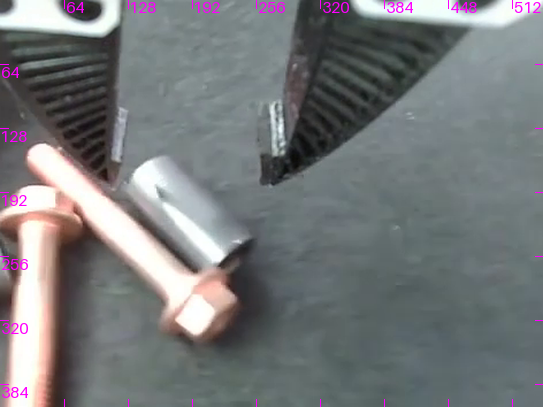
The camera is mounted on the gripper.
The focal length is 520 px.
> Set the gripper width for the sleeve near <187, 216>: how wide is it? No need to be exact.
about 2 centimetres
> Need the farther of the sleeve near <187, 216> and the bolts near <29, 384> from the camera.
the sleeve
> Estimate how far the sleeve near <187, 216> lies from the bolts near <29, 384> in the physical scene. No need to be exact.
about 6 centimetres
